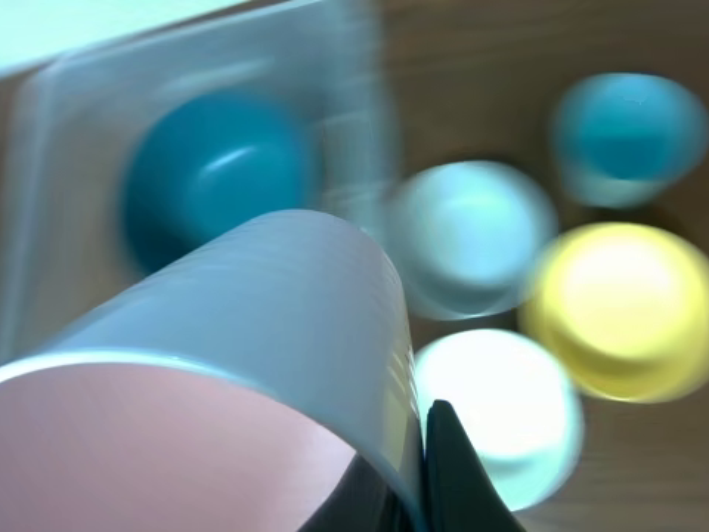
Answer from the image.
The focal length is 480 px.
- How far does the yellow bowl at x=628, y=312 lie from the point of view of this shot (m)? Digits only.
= 0.359
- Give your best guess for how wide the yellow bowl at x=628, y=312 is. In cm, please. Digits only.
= 14.5
